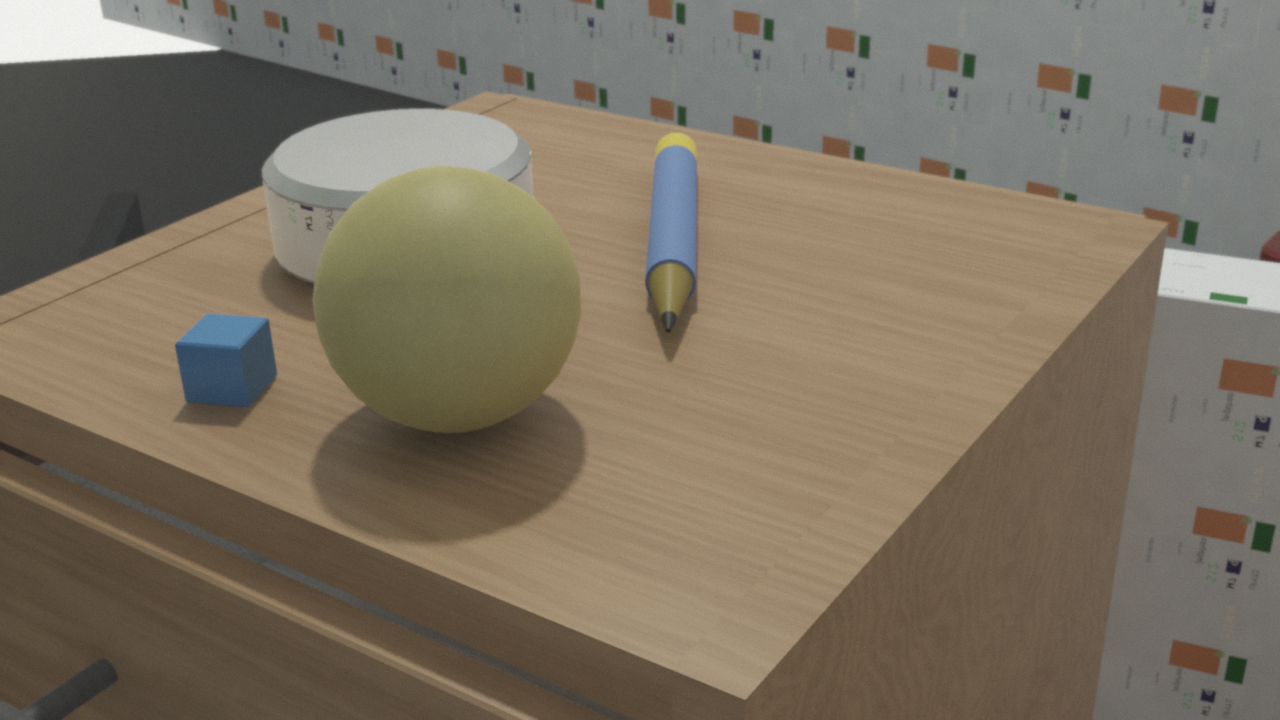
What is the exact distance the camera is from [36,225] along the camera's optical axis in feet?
11.735

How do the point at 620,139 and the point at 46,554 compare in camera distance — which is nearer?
the point at 46,554

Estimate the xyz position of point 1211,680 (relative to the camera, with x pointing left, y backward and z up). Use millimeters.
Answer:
(-281, -727, -158)

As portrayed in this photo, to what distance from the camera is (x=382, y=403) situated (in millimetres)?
356

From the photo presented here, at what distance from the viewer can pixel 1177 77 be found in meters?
2.926

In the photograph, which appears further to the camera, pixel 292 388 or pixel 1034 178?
pixel 1034 178

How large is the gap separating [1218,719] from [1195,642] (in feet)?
0.152

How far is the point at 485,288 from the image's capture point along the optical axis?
341 millimetres

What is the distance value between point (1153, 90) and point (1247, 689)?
2.465 meters

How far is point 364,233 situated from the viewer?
1.138 ft

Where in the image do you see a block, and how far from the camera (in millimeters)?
(226, 360), 387 millimeters

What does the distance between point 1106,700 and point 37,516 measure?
556 mm

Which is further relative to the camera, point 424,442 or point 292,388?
point 292,388

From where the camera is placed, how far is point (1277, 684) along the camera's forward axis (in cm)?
71.3

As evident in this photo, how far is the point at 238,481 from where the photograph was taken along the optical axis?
1.185 feet

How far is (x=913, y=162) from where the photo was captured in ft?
11.113

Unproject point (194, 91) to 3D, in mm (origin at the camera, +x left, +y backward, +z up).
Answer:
(1361, -4511, 820)

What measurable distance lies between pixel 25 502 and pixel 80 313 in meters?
0.075
